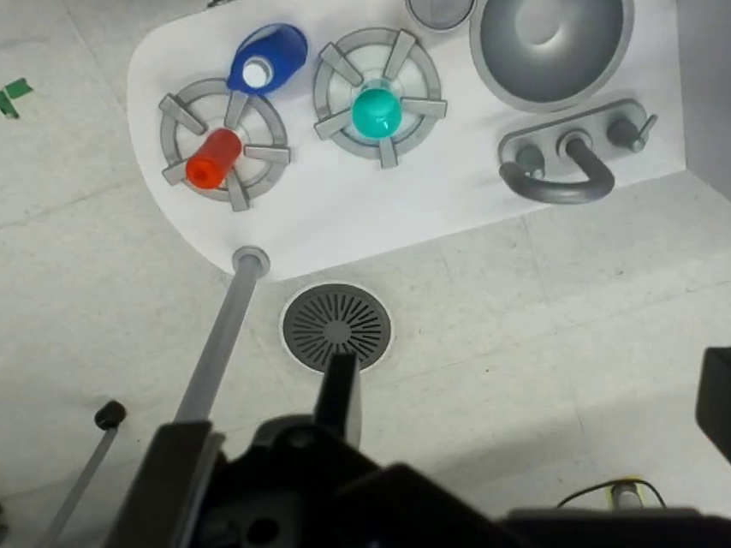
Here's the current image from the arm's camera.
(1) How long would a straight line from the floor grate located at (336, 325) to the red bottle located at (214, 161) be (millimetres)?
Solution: Best guess: 738 mm.
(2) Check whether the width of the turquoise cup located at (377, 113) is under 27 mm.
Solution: no
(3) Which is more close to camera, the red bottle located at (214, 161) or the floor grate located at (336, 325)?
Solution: The nearer one is the red bottle.
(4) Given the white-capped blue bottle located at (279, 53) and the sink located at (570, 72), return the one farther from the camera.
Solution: The more distant is the sink.
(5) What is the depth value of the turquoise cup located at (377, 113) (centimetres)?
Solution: 57.2 cm.
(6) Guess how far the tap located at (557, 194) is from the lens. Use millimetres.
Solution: Approximately 542 mm.
